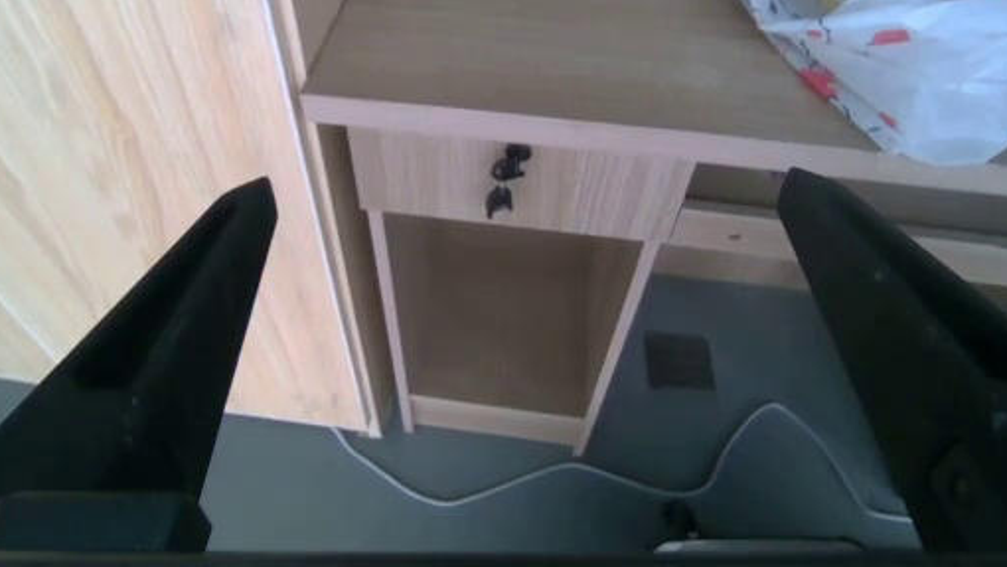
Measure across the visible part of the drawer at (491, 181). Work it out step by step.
Actual size ~ 29.0 cm
Edges: (354, 166), (680, 203)
Apparent size = sqrt((680 - 354)**2 + (203 - 166)**2) = 328 px
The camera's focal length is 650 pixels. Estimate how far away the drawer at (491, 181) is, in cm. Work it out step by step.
Depth = focal length * actual size / apparent size = 650 * 29.0 / 328 = 57.5 cm
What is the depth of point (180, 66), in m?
0.514
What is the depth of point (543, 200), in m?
0.583
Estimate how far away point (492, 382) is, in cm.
100.2
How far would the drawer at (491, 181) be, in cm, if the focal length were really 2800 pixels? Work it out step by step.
Depth = focal length * actual size / apparent size = 2800 * 29.0 / 328 = 247.6 cm
